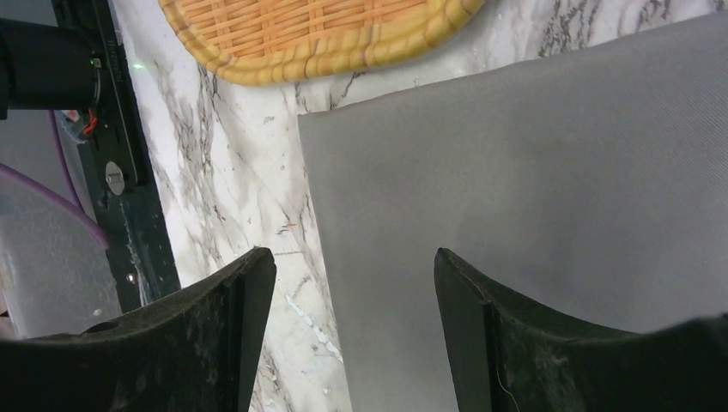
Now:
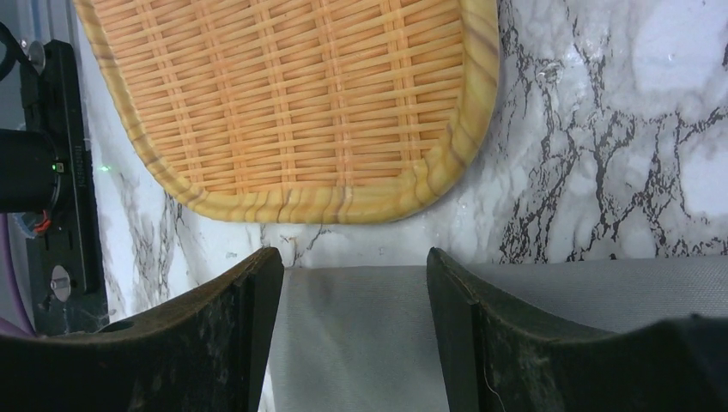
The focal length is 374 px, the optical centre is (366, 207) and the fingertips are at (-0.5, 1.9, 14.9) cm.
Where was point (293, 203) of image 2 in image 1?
[320, 52]
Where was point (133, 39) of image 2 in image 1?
out of view
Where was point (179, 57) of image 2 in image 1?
out of view
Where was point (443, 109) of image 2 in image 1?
out of view
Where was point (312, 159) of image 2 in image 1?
[340, 2]
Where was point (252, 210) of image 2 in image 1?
[280, 66]
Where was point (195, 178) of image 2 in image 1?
[224, 44]
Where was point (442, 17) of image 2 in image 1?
out of view
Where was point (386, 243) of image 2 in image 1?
[421, 73]
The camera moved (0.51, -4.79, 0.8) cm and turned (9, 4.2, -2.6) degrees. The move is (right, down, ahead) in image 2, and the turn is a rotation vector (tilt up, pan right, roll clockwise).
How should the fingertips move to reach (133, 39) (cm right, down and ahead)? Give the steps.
In image 1: out of view, so can't triangulate
Depth ~ 19.4 cm
Right of the camera ~ -12.3 cm
Down from the camera ~ -8.9 cm
Offset = (right, down, depth) - fingertips = (-12.3, -8.9, 19.4) - (-0.5, 1.9, 14.9) = (-11.8, -10.8, 4.5) cm
Between the fingers? no
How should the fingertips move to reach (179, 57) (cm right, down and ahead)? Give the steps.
In image 1: out of view, so can't triangulate
Depth ~ 18.7 cm
Right of the camera = (x - centre x) * depth / focal length = (179 - 366) * 18.7 / 374 = -9.3 cm
Down from the camera = (y - centre y) * depth / focal length = (57 - 207) * 18.7 / 374 = -7.5 cm
Offset = (right, down, depth) - fingertips = (-9.3, -7.5, 18.7) - (-0.5, 1.9, 14.9) = (-8.8, -9.4, 3.8) cm
Between the fingers? no
